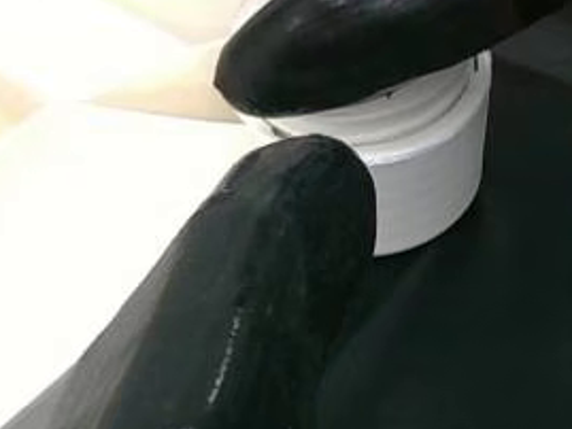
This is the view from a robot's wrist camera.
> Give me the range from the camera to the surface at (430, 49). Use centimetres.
14.0 centimetres
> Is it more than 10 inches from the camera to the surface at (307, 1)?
no
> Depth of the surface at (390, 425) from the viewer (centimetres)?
18.7 centimetres
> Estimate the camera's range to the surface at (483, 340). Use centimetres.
19.4 centimetres
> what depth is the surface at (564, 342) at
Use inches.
7.5 inches
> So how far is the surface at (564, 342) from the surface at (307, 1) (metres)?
0.099 metres
